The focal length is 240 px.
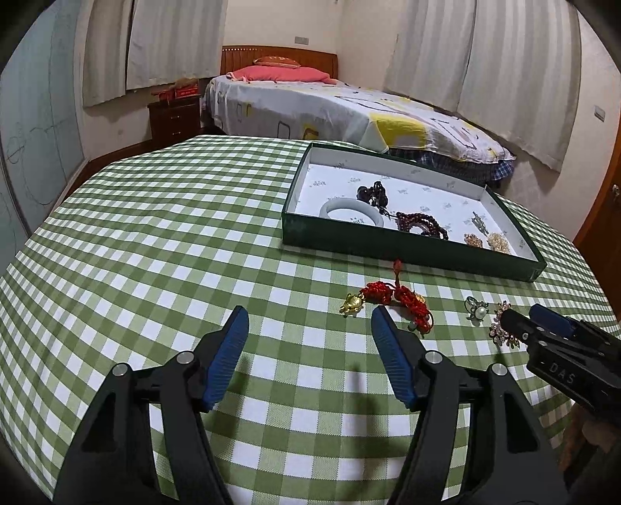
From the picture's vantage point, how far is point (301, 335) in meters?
0.150

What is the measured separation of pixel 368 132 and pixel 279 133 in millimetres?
443

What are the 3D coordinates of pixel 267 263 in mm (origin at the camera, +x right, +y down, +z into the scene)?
(-36, 10, 194)

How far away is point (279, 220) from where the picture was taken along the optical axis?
24.0 centimetres

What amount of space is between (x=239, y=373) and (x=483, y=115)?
1883 mm

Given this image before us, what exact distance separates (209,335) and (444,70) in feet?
6.687

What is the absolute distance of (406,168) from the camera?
0.345 metres

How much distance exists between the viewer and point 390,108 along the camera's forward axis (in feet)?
2.332

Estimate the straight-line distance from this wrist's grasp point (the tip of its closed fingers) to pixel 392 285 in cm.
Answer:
7.7

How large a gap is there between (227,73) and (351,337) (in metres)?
2.304

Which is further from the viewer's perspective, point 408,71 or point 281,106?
point 408,71

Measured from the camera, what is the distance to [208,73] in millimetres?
1571

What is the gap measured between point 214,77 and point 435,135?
203.1 centimetres

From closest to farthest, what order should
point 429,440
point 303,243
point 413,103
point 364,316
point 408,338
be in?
point 429,440, point 408,338, point 364,316, point 303,243, point 413,103

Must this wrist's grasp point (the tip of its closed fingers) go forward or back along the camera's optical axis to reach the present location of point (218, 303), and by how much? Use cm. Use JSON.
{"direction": "forward", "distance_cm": 2.9}

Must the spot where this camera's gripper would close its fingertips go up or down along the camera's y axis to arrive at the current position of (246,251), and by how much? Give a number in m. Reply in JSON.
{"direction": "up", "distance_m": 0.034}

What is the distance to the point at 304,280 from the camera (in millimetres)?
185

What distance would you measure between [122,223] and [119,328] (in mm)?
144

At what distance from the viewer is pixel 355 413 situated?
11.3cm

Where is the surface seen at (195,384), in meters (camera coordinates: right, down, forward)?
(-0.037, 0.043, 0.061)

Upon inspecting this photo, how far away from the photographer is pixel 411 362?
72 mm

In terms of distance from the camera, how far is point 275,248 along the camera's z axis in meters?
0.209

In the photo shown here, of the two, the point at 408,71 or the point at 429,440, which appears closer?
the point at 429,440

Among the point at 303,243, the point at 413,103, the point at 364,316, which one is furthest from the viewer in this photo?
the point at 413,103

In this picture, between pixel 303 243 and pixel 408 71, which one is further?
pixel 408 71

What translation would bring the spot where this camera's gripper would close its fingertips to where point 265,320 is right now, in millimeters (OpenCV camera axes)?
(-30, 12, 25)

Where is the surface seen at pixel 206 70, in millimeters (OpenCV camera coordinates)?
(-933, -1617, 1542)
